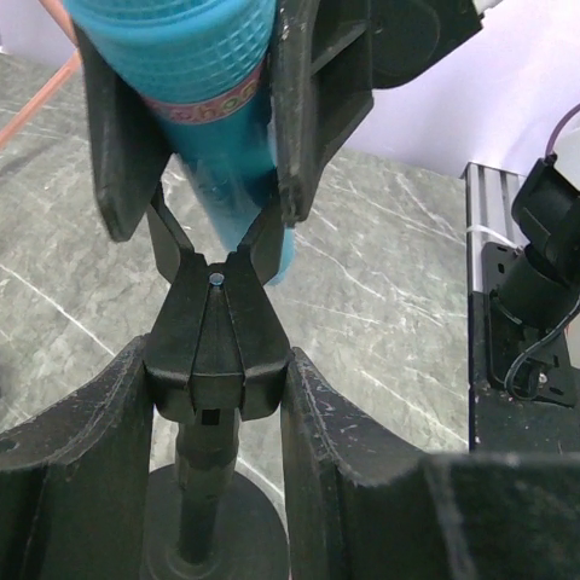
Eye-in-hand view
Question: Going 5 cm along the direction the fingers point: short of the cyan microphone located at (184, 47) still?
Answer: no

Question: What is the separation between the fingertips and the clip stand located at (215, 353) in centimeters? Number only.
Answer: 2.1

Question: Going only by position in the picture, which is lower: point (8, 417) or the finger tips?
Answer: point (8, 417)

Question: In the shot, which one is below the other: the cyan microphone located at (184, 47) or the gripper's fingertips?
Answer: the gripper's fingertips

